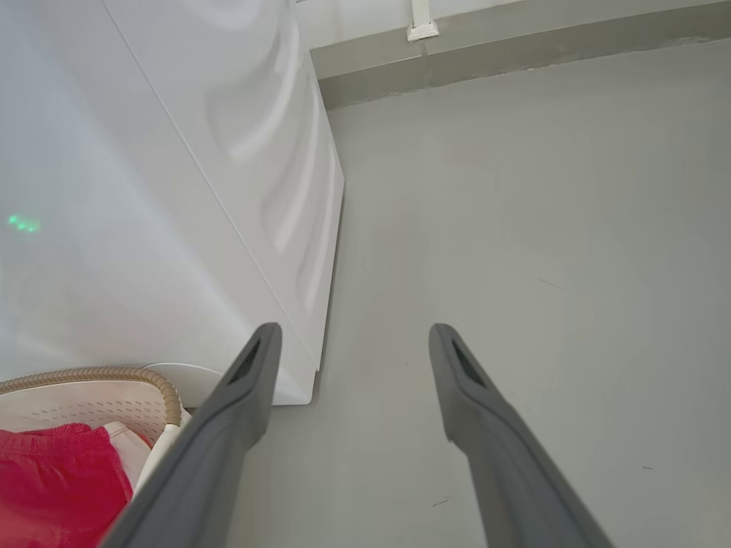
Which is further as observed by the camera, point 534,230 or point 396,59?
point 396,59

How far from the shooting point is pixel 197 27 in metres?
0.23

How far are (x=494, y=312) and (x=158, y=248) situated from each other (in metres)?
0.35

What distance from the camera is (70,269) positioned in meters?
0.23

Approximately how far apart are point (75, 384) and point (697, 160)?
2.567 ft

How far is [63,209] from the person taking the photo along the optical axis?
18.9 cm

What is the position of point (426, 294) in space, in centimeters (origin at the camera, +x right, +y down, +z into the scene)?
(7.5, 2.6, 46.7)

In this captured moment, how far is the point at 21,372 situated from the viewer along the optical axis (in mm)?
355

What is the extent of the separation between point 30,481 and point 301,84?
0.49 m

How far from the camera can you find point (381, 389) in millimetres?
398

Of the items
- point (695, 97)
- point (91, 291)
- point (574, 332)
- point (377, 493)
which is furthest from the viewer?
point (695, 97)

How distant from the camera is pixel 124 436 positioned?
364 mm

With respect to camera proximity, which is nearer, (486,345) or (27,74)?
(27,74)

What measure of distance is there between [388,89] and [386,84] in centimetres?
1.2

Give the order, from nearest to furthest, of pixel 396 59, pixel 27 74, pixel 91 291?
pixel 27 74, pixel 91 291, pixel 396 59

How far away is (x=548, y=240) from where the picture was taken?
480 millimetres

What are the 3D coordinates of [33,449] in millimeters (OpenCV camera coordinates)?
(-299, 159, 310)

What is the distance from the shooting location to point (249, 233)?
0.918 ft

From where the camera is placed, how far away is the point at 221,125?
0.828 ft

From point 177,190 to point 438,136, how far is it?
58.3 cm

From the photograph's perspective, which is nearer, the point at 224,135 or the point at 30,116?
the point at 30,116

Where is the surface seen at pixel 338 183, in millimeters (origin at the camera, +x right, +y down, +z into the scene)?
(-43, -143, 590)

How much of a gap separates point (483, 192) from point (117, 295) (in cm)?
49.2
